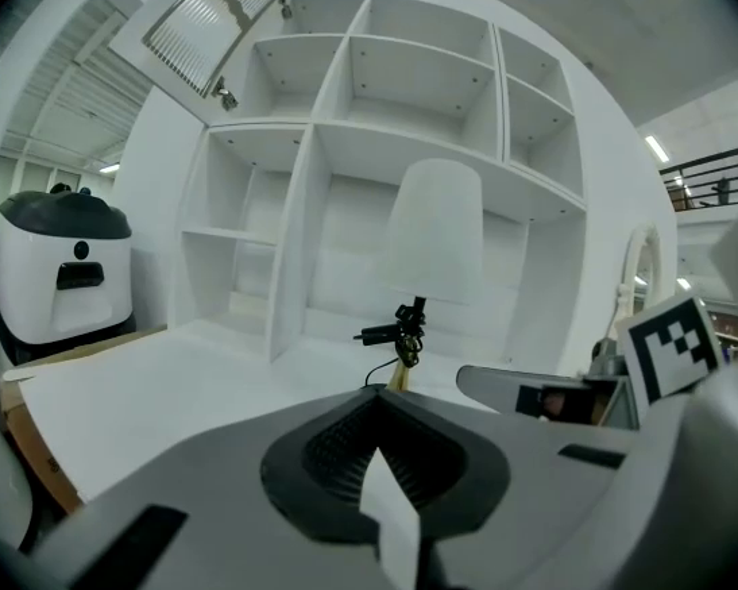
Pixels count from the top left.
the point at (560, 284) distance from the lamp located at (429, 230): 47.4 centimeters
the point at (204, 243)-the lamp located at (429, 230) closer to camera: the lamp located at (429, 230)
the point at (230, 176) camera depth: 43.1 centimeters
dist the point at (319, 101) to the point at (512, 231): 65.7 centimeters
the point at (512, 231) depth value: 56.9 centimeters
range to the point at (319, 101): 30.9 centimeters
